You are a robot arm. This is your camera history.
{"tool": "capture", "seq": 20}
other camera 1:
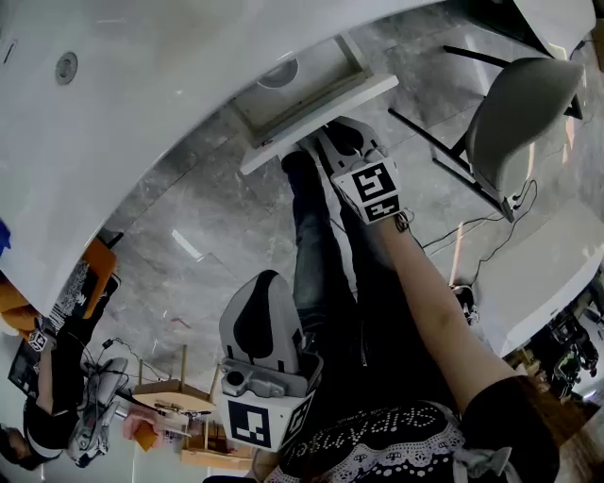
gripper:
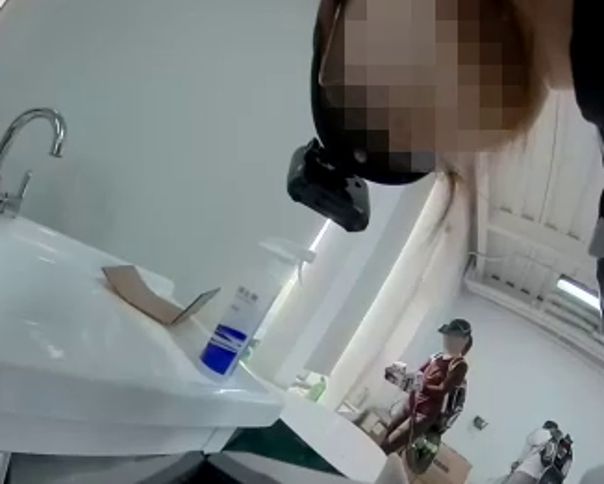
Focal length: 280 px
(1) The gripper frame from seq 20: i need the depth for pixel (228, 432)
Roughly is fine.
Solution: About 15 inches from the camera.
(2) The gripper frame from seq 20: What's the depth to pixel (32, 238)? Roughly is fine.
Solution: Maybe 16 inches.
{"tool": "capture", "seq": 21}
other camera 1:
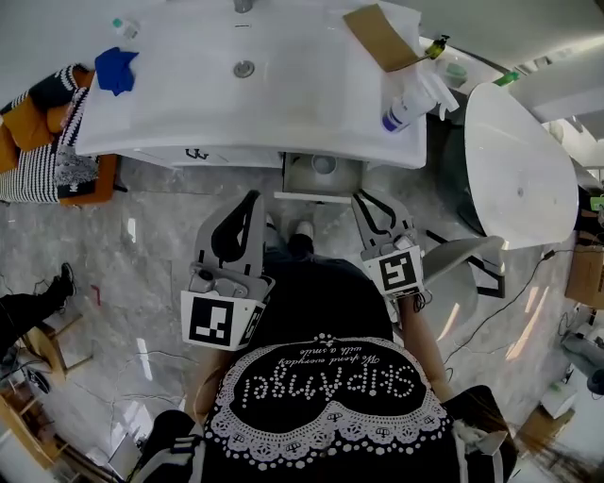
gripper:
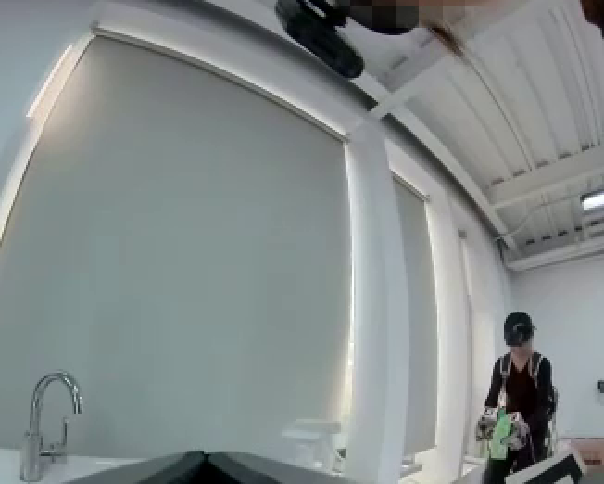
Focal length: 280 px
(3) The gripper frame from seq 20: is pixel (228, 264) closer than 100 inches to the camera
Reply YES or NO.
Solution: YES.
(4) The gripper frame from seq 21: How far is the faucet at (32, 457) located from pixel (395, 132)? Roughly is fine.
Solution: I'd say 103 inches.
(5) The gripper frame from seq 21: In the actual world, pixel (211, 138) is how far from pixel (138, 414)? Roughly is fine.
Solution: approx 46 inches
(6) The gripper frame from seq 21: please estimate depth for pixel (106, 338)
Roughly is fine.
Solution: Around 26 inches.
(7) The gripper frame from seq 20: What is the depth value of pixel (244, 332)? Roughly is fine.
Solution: I'd estimate 16 inches.
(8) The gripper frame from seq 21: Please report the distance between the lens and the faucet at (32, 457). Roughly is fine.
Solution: Around 10 inches.
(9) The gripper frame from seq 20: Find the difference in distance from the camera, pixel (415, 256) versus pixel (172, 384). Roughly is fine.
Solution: About 87 inches further away.
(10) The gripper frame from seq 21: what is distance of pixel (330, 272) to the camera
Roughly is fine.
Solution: Close to 58 inches.
